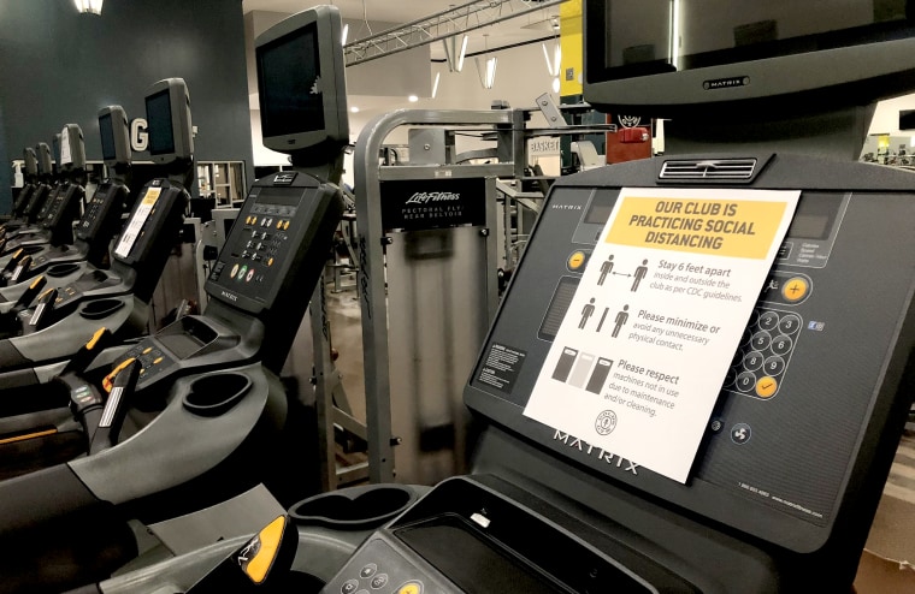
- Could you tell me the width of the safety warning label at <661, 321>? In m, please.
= 0.18
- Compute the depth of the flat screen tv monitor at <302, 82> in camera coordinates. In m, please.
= 1.94
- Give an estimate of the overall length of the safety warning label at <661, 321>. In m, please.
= 0.30
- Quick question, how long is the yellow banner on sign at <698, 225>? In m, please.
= 0.17
